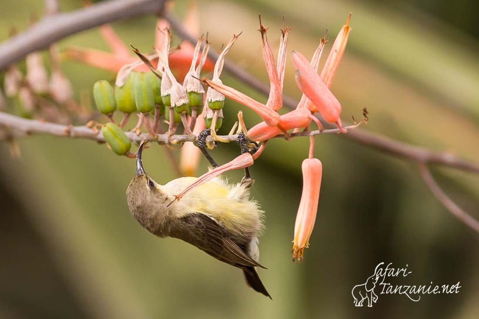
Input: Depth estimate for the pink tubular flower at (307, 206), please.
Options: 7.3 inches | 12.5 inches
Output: 12.5 inches
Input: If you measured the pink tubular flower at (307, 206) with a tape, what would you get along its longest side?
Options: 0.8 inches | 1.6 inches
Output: 1.6 inches
